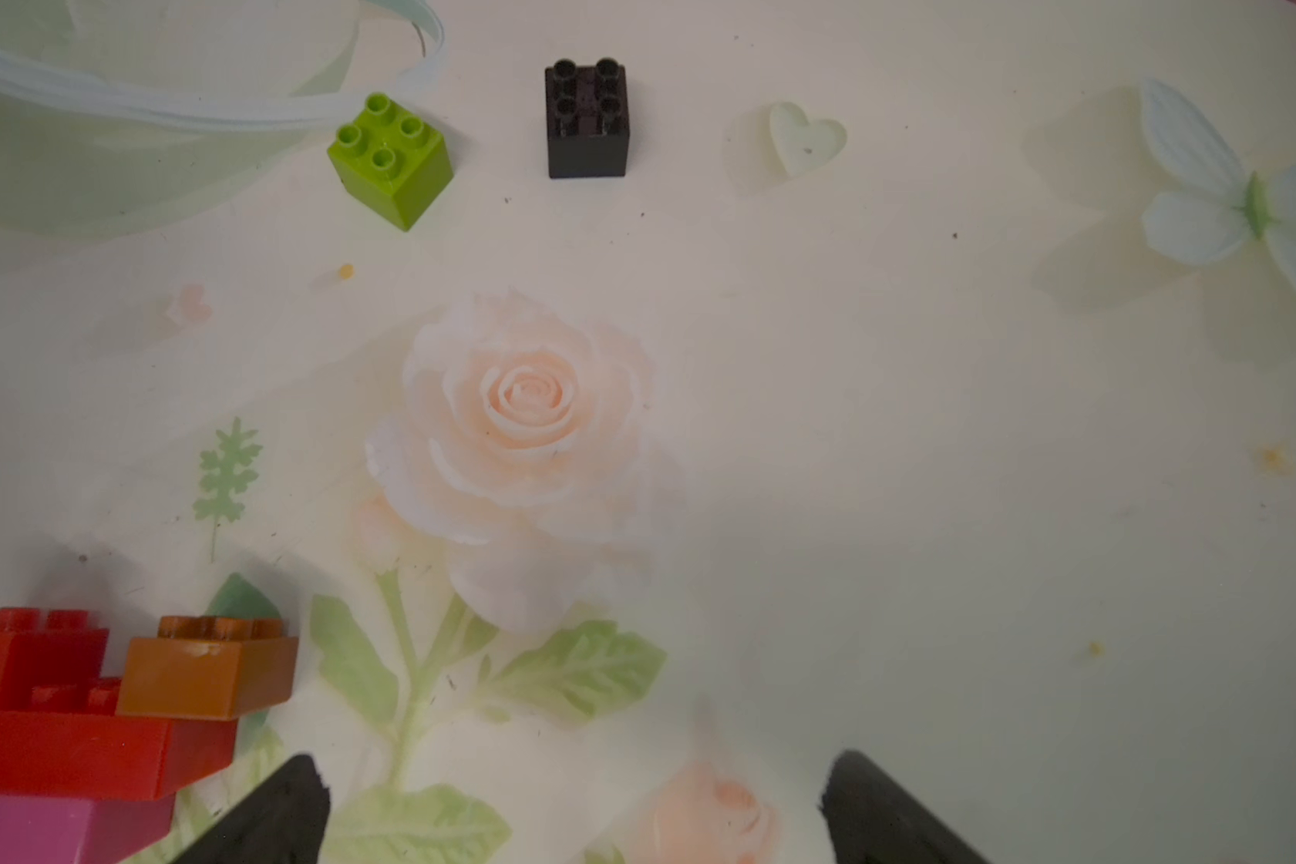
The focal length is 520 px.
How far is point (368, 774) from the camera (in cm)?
16.6
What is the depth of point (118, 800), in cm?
14.5
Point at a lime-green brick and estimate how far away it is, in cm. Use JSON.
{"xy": [393, 158], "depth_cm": 18.9}
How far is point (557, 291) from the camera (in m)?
0.203
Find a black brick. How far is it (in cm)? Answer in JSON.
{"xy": [586, 122], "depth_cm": 19.9}
